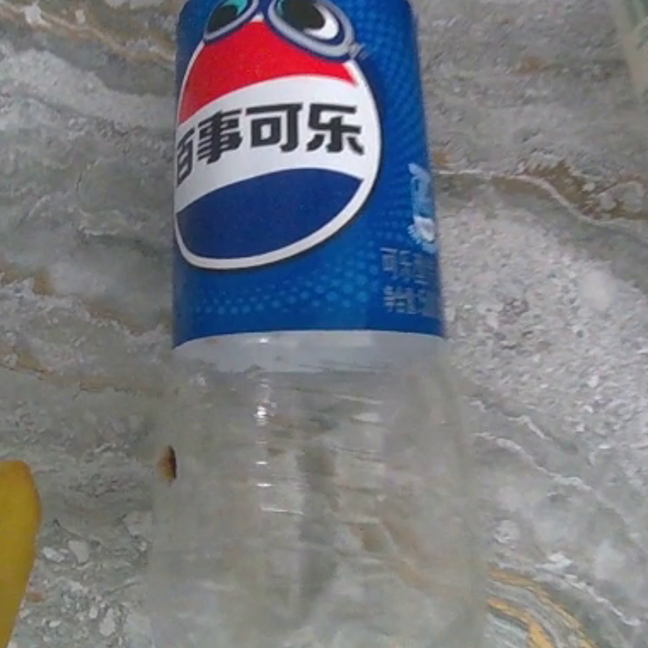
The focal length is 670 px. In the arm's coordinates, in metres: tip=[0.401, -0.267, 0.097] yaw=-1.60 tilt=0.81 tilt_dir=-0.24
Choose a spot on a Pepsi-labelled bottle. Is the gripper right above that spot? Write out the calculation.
Pepsi-labelled bottle: pixel (316, 520)
Going straight down, the gripper lands at: (277, 490)
Gap right in the image ≈ 0.009 m
Gap up in the image ≈ -0.008 m
Image right, in the arm's axes = (cos(yaw), sin(yaw)) = (cos(-1.60), sin(-1.60)) = (-0.029, -1.000)
Image up, in the arm's axes = (-sin(yaw), cos(yaw)) = (1.000, -0.029)
Move = gap right × image right + gap up × image up = 0.009 × (-0.029, -1.000) + (-0.008) × (1.000, -0.029) = (-0.008, -0.009) m
Goal = tip + move = (0.401, -0.267) + (-0.008, -0.009) = (0.393, -0.276) m
Length of the move = √((-0.008)² + (-0.009)²) = 0.012 m
Lined up (within 0.02 m)? 0.012 < 0.02, so yes
